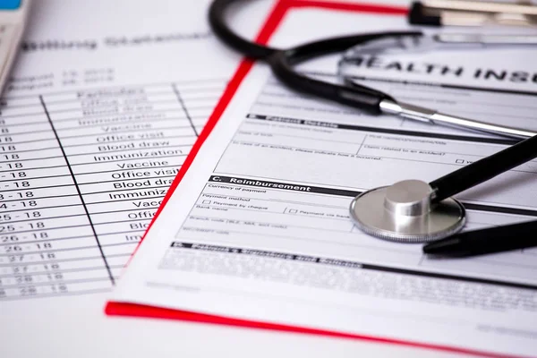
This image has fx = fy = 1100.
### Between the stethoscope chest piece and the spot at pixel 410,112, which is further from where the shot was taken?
spot at pixel 410,112

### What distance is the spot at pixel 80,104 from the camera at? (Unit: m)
0.540

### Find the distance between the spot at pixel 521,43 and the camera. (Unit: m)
0.567

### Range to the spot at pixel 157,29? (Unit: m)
0.618

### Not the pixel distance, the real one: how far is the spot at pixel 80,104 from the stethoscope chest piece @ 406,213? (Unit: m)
0.191

